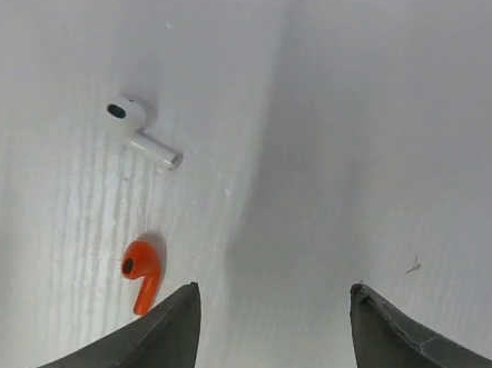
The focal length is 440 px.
Centering the tool tip on the whitish earbud calls for a sideways translation of 5.1cm left.
Along the gripper's pointing direction, the whitish earbud lies ahead of the fingertips by 4.7cm.
